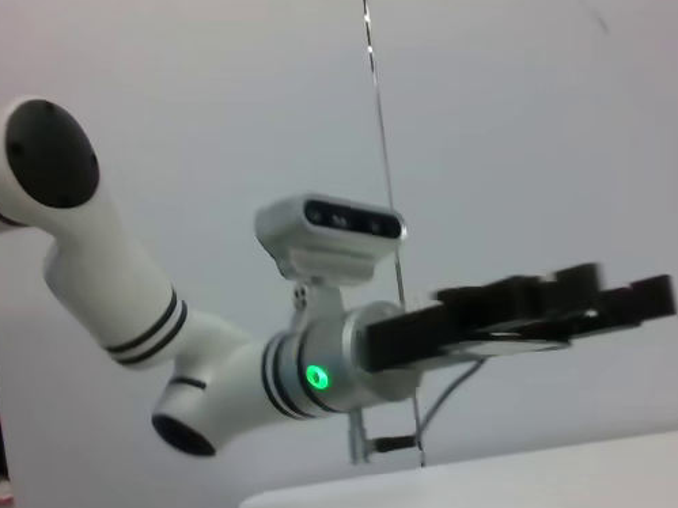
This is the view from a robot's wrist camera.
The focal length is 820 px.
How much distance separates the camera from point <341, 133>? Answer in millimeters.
872 mm
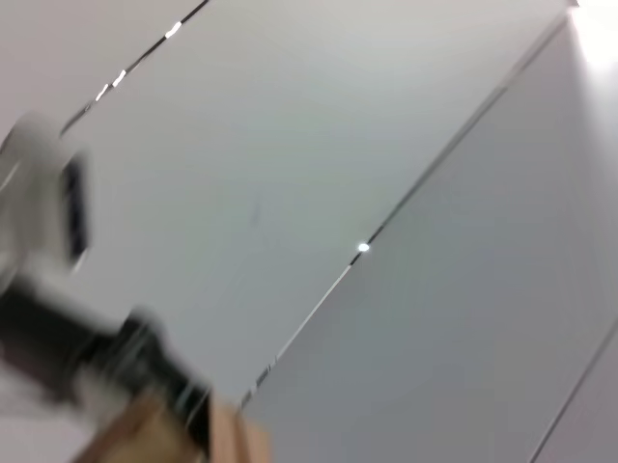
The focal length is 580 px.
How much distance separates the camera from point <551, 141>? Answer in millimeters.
845 mm
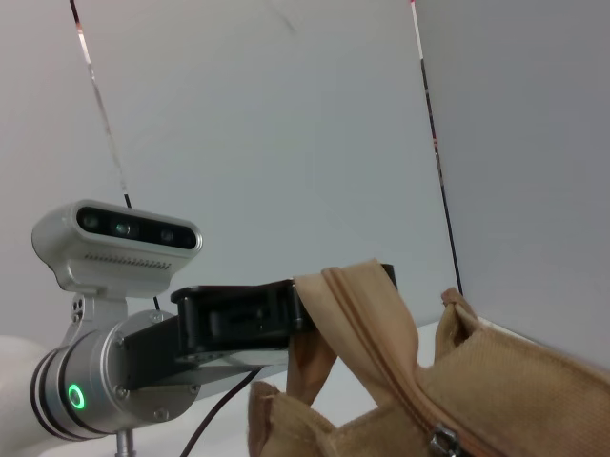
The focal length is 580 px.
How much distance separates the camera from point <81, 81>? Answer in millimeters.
684 mm
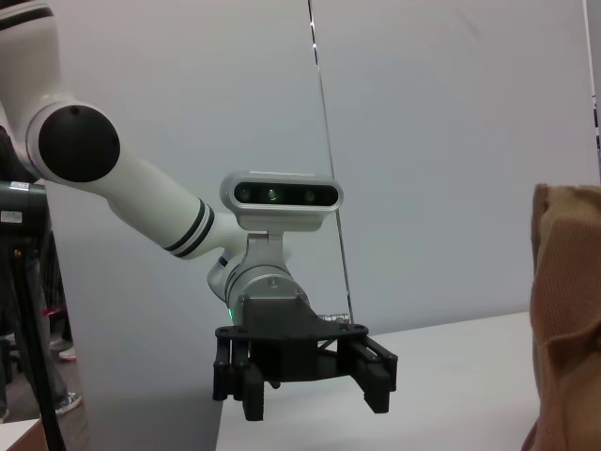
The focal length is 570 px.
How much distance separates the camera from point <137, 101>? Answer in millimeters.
843 mm
